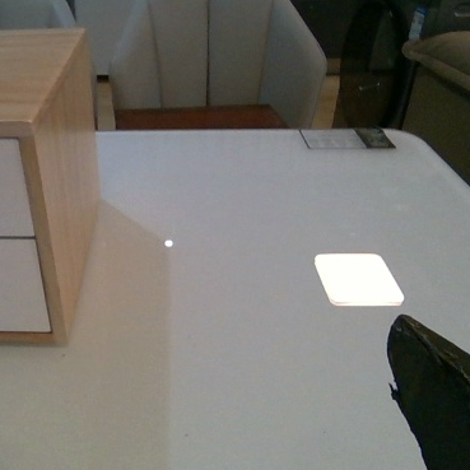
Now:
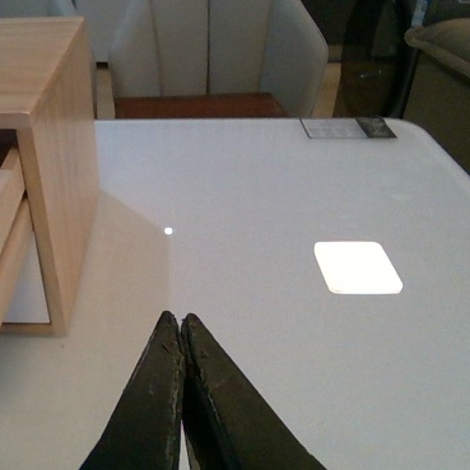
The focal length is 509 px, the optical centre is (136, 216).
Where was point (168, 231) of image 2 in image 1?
[169, 243]
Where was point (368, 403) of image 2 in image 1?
[371, 412]
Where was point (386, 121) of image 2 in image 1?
[385, 132]
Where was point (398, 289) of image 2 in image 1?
[399, 301]
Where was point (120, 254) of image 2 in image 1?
[121, 263]
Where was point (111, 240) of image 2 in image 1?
[112, 250]
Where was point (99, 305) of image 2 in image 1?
[100, 314]
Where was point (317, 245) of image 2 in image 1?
[318, 257]
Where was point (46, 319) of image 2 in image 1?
[47, 327]
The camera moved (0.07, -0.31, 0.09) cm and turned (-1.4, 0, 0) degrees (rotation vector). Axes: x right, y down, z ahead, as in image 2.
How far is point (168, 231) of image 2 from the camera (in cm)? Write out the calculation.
Same point in image 1: (169, 243)
Lens distortion: small
Without the rotation = (169, 243) rotated by (1.4, 0, 0) degrees = (169, 231)
Disparity in x = 169 − 168 = 1 px, too small to triangulate
Depth ≈ 60.2 cm
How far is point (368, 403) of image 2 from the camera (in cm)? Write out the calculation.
Same point in image 1: (371, 412)
Lens distortion: small
Without the rotation = (371, 412) rotated by (1.4, 0, 0) degrees = (369, 398)
Disparity in y = 398 − 403 = -5 px, too small to triangulate
Depth ≈ 40.4 cm
